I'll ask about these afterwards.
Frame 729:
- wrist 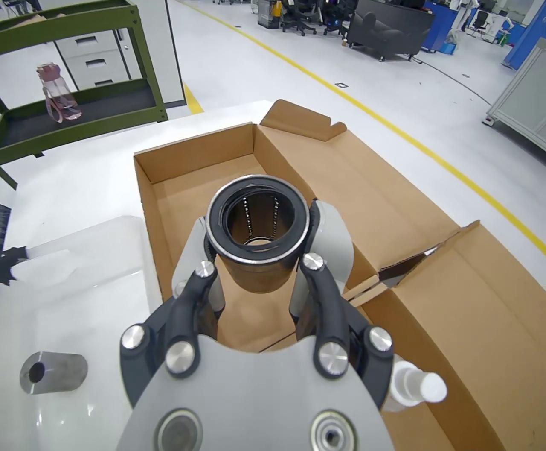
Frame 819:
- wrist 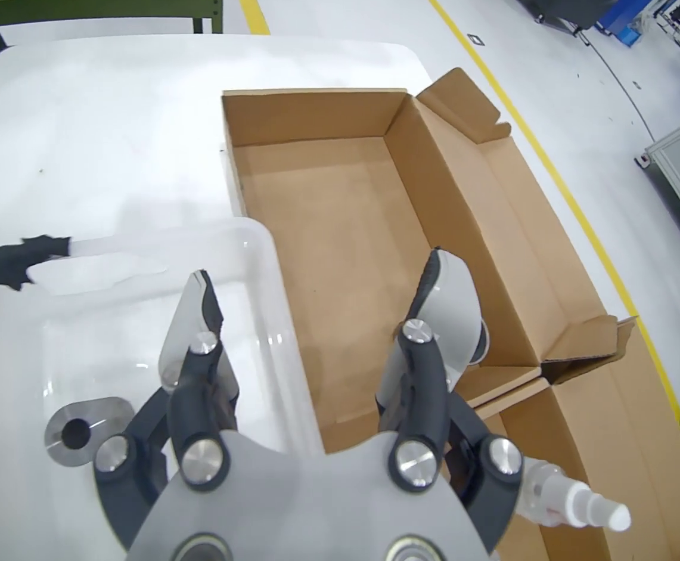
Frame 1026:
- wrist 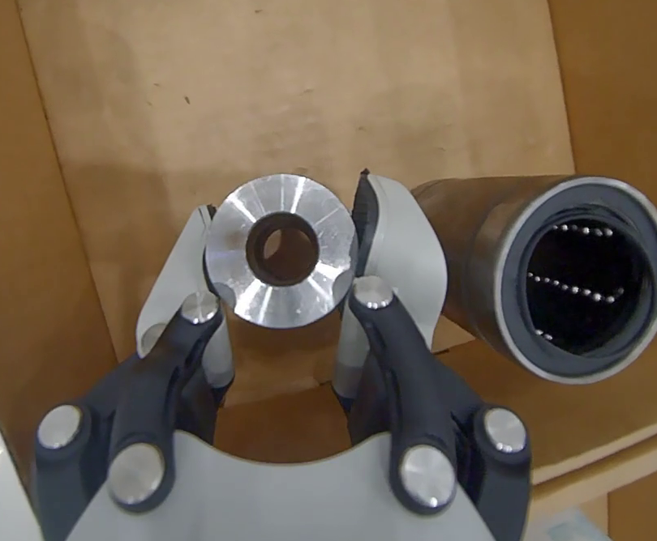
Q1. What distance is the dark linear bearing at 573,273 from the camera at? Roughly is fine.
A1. 0.1m

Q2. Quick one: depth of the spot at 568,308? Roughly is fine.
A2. 0.1m

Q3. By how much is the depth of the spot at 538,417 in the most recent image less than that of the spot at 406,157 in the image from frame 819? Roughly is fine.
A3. 0.2m

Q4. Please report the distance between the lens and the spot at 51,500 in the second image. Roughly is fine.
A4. 0.2m

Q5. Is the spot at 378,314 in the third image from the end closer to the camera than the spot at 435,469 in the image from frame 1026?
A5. no

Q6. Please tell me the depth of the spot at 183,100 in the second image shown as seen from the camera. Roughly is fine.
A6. 0.3m

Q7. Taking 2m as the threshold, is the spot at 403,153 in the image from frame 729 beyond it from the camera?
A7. no

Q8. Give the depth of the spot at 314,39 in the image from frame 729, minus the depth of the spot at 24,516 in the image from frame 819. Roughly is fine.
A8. 3.1m

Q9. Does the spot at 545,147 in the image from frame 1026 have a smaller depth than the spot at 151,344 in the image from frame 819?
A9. yes

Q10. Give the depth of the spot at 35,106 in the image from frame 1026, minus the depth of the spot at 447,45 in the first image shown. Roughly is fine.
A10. -3.6m

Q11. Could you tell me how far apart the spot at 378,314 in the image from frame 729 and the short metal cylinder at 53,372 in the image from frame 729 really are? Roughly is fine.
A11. 0.3m

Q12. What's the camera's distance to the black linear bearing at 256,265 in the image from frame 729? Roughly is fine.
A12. 0.1m

